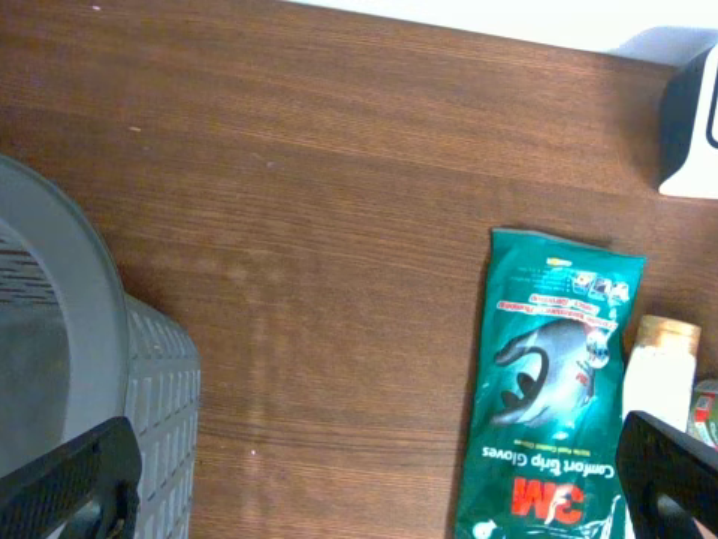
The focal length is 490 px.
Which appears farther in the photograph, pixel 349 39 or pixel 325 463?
pixel 349 39

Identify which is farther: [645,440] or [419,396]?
[419,396]

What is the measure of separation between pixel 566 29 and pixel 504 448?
0.400m

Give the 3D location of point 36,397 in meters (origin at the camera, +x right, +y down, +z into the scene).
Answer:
(-0.261, 0.104, 0.403)

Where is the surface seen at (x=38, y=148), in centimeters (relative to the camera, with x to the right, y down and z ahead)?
(-29.1, -11.0, 45.2)

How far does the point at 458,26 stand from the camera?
0.486 meters

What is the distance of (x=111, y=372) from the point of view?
0.152m

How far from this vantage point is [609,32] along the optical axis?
458 mm

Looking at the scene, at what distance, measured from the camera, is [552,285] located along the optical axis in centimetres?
42.5

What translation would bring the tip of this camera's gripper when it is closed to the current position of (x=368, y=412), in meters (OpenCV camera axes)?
(0.005, 0.091, 0.331)

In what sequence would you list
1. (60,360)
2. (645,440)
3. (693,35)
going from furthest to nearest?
(693,35) → (60,360) → (645,440)

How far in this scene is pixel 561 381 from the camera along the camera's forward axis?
0.410 metres

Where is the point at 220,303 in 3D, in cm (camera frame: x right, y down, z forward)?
(-12.2, 3.0, 43.6)

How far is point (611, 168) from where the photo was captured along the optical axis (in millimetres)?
471

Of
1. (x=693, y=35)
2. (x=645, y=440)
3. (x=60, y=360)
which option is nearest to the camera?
(x=645, y=440)

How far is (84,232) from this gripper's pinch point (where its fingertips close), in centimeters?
12.0

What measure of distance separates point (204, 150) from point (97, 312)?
334 millimetres

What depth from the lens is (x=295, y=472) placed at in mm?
416

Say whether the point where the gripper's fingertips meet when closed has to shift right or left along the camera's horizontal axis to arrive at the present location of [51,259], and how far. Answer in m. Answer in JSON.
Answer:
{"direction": "left", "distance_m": 0.100}

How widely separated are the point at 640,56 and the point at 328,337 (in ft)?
1.396

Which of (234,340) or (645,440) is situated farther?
(234,340)

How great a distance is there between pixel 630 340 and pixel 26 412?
1.718 feet

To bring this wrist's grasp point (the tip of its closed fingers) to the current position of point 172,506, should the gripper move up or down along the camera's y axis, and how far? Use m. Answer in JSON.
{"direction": "down", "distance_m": 0.119}

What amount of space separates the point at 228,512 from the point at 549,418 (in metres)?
0.283

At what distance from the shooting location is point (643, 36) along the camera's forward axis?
45.5cm

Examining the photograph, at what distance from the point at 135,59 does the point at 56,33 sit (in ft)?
0.257

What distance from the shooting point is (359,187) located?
0.458 meters
